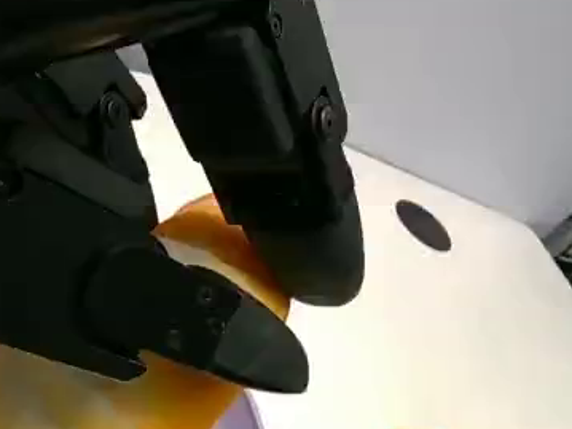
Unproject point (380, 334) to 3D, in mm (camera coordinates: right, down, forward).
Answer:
(55, 70, 379)

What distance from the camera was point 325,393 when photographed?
0.323m

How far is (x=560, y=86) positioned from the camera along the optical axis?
0.497 metres

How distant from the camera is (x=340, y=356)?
347 mm

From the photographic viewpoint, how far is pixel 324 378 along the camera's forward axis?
0.329m

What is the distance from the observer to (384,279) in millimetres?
420

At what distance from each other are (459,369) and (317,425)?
129mm

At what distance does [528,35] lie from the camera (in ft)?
1.510

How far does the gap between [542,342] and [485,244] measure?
9.5 cm

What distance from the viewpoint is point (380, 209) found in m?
0.482

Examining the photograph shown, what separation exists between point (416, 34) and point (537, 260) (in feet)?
0.815

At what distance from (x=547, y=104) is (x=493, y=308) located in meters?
0.173

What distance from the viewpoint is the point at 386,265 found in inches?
17.09

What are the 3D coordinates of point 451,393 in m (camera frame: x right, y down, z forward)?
(0.095, 0.103, 0.375)

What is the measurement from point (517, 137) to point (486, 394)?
9.30 inches

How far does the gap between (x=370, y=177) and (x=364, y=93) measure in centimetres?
6.9

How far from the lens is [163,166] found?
0.377 metres

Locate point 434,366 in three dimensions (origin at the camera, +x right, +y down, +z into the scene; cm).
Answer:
(8.8, 8.9, 38.5)
